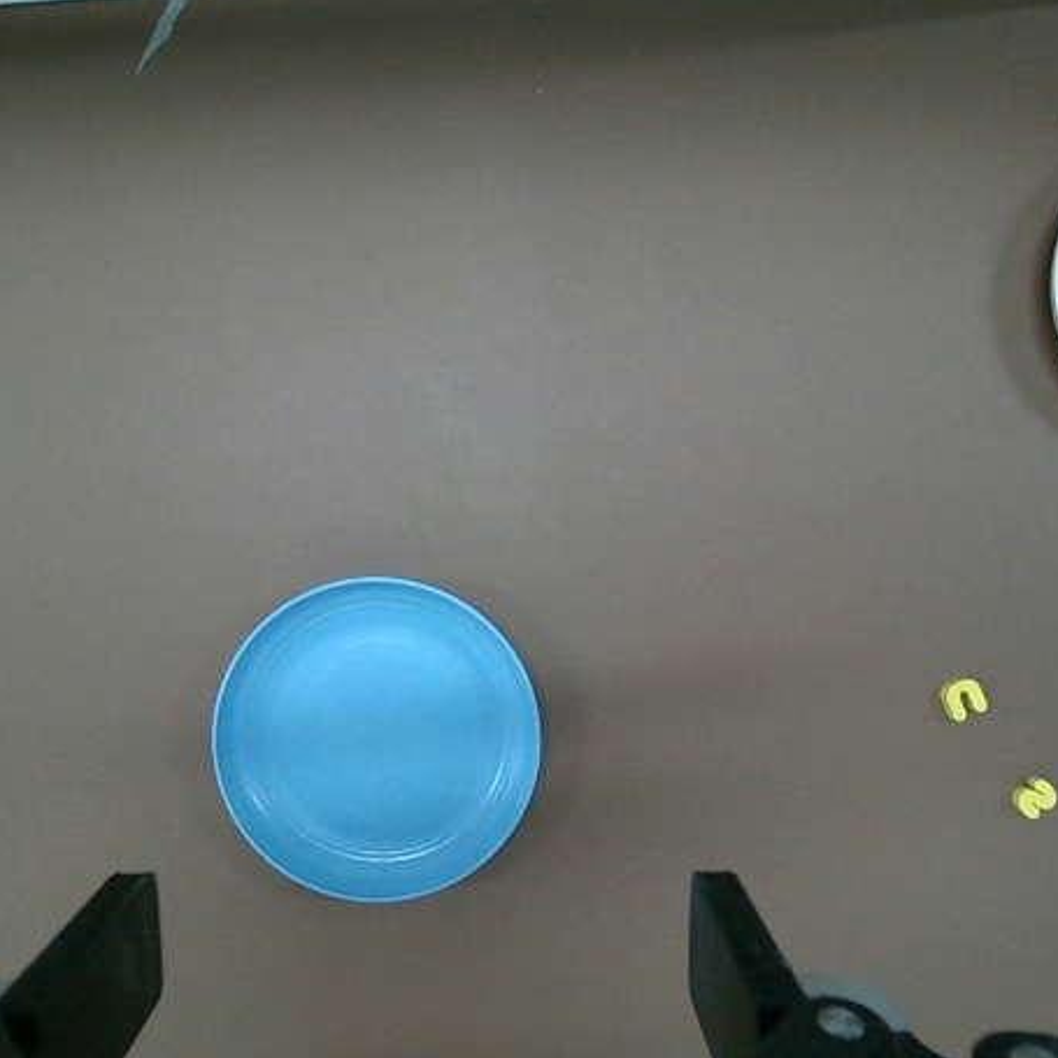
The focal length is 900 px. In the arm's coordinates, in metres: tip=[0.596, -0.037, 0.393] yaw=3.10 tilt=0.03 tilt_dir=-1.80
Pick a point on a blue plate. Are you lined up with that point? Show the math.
Blue plate: pixel (375, 715)
Going straight down, the gripper lands at: (464, 618)
Offset right in the picture: about -0.056 m
Offset up in the picture: about -0.061 m
Picture right, in the arm's axes = (cos(yaw), sin(yaw)) = (cos(3.10), sin(3.10)) = (-0.999, 0.042)
Picture up, in the arm's axes = (-sin(yaw), cos(yaw)) = (-0.042, -0.999)
Move = offset right * picture right + offset up * picture up = -0.056 * (-0.999, 0.042) + (-0.061) * (-0.042, -0.999) = (0.059, 0.059) m
New position = tip + move = (0.596, -0.037) + (0.059, 0.059) = (0.655, 0.022) m
Distance to move = sqrt(0.059^2 + 0.059^2) = 0.083 m
Lined up (within 0.02 m)? 0.083 >= 0.02, so no
